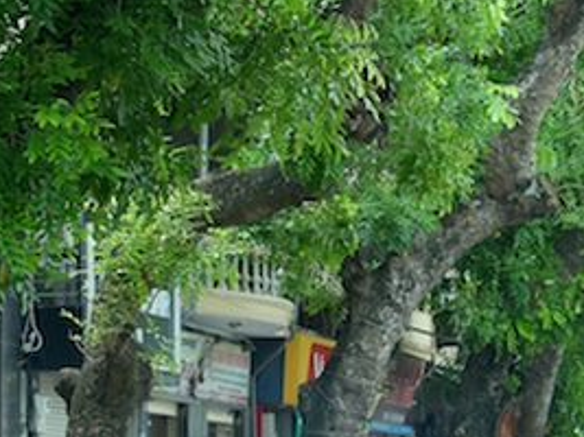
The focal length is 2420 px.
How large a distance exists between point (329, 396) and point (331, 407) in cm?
13

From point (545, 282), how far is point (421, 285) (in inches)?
176

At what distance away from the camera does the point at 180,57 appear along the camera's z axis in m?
14.9

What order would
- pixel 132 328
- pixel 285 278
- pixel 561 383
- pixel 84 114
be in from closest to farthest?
pixel 84 114, pixel 132 328, pixel 285 278, pixel 561 383

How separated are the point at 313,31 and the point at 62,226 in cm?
223

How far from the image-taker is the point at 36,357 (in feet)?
95.9

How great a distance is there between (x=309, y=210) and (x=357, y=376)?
450 cm

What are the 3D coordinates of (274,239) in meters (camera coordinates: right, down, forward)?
(-0.18, 0.21, 24.93)

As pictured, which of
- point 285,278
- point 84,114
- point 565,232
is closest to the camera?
point 84,114

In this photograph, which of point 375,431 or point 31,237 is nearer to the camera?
point 31,237

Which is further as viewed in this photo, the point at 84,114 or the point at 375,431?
the point at 375,431

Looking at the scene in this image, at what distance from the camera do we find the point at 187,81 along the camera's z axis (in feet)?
49.9

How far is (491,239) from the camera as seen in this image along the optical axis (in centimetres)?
3238

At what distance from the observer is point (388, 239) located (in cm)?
2791

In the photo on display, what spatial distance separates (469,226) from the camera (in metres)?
28.3

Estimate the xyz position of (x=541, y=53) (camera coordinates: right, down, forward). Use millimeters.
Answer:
(2711, -1796, 26247)

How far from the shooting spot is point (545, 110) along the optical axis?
26671 millimetres

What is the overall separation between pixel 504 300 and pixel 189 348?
4651 mm

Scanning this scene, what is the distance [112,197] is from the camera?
645 inches

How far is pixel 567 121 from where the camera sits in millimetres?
30211

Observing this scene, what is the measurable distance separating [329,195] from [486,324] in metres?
9.45

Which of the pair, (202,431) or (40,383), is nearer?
(40,383)

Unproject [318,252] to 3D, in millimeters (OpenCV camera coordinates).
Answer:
(268, 345, 24625)
